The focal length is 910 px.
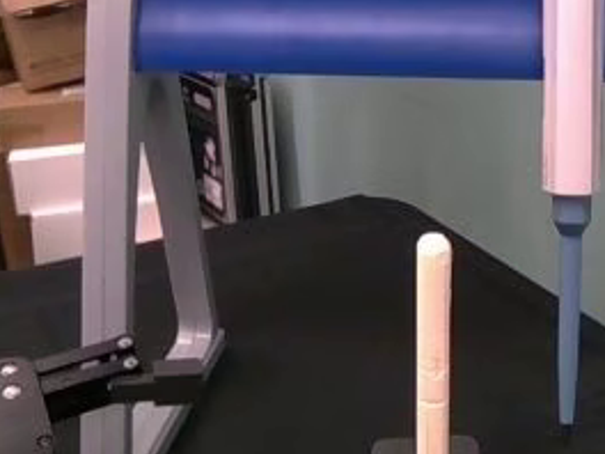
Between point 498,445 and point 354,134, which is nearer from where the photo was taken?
point 498,445

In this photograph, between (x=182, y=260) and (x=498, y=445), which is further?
(x=182, y=260)

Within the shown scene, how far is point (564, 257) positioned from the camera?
14.81 inches

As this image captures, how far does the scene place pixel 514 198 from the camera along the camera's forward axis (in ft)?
3.645

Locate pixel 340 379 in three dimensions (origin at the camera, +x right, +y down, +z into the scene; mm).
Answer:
(24, 90, 551)

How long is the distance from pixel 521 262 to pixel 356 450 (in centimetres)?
68.9

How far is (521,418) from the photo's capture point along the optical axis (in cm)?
50.5

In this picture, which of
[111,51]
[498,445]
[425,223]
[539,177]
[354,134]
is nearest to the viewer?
[111,51]

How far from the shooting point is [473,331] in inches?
23.35

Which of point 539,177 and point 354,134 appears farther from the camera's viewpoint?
point 354,134

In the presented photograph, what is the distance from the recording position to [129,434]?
44.3 centimetres

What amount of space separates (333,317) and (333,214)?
0.174 metres

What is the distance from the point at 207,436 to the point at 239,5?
239 mm

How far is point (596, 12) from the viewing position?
0.348 m

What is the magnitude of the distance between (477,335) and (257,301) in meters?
0.157

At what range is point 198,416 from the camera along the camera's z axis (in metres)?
0.525

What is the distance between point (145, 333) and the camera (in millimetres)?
622

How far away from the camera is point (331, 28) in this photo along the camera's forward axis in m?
0.395

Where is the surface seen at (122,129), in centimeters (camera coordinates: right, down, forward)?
(-8.0, -4.4, 41.1)

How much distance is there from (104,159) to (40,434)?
0.140 m

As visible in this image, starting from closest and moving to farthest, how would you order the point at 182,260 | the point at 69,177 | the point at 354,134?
the point at 182,260
the point at 354,134
the point at 69,177

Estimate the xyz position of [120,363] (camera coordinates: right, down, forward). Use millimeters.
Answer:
(-67, 50, 348)

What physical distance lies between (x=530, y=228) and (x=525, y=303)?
49.1cm
